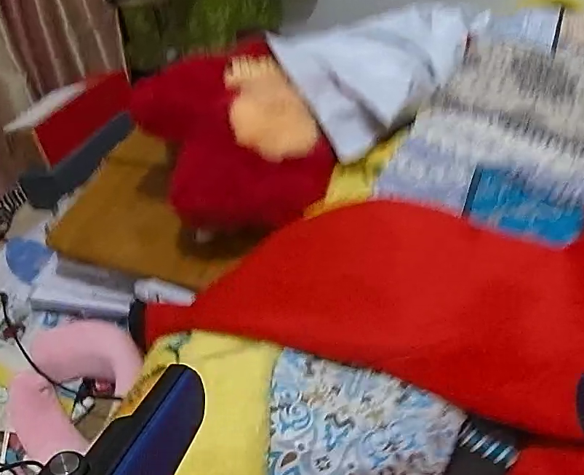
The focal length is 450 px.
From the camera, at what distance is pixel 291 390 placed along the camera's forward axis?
0.236m

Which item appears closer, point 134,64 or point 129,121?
point 129,121

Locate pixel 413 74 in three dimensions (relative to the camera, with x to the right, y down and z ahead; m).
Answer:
(0.158, -0.224, 0.566)

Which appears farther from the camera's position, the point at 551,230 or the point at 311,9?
the point at 311,9

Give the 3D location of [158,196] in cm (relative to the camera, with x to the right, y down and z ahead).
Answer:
(-17.0, -5.0, 54.6)

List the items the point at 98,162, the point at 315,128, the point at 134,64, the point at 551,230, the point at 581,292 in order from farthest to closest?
the point at 134,64
the point at 98,162
the point at 315,128
the point at 551,230
the point at 581,292

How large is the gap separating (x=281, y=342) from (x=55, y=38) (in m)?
1.543

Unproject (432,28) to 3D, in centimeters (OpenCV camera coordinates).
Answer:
(22.6, -36.4, 68.2)

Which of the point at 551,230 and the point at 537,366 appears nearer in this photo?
the point at 537,366

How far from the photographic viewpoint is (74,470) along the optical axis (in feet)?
0.241

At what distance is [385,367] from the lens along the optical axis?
24.3cm

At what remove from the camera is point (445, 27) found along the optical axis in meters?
0.665

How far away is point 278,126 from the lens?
1.525 feet

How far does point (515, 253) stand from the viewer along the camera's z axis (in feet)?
1.098

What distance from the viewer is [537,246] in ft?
1.123

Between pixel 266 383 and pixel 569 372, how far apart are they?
19.8cm

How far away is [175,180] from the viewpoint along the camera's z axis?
1.403ft

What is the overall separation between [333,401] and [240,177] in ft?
0.864

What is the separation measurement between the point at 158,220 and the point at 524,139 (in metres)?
0.435

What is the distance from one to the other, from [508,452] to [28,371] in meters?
0.502

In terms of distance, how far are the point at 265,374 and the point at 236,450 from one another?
0.152 ft

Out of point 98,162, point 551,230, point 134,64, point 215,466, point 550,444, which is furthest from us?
point 134,64

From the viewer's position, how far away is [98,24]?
1.374 meters
